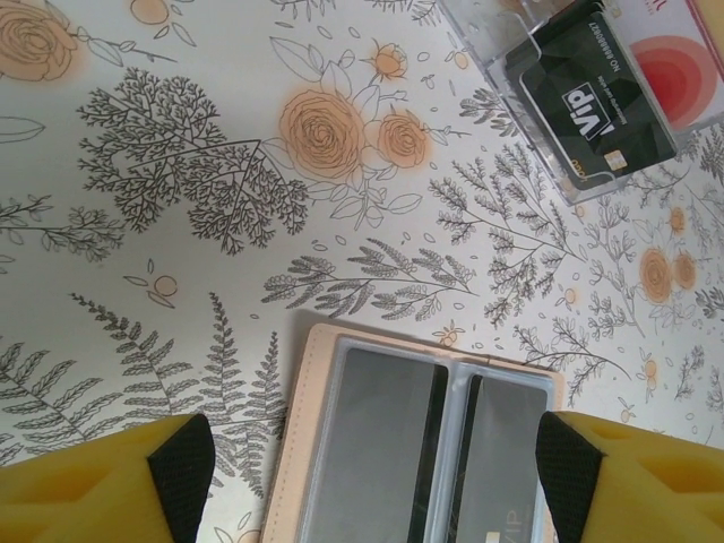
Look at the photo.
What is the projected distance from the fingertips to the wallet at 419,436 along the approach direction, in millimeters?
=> Approximately 71 mm.
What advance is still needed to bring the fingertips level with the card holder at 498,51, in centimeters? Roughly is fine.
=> I'd say 21 cm.
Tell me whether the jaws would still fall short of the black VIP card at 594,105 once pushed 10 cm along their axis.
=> Yes
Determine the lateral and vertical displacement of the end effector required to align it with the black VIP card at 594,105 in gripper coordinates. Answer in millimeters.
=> Shift 118 mm right and 50 mm up.
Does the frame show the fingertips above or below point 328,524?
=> The fingertips appear above point 328,524 in the frame.
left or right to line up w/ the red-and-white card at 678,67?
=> Confirmed: right.
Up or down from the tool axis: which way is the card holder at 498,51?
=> Move up.
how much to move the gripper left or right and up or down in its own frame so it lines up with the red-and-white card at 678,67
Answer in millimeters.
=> Shift 150 mm right and 69 mm up.
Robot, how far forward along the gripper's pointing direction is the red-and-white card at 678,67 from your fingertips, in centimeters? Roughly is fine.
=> Around 17 cm forward.
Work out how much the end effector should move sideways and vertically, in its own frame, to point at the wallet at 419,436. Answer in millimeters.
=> Shift 21 mm right and 75 mm down.
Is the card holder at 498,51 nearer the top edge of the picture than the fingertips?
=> Yes.
